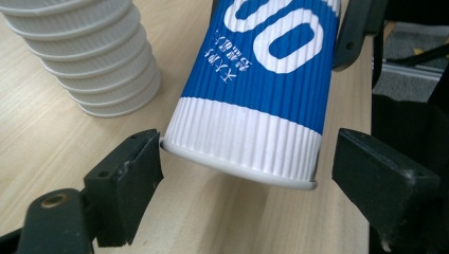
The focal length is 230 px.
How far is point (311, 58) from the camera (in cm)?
8.8
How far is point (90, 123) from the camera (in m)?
0.192
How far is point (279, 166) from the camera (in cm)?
8.1
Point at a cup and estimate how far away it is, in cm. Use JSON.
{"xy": [245, 128], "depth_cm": 8.2}
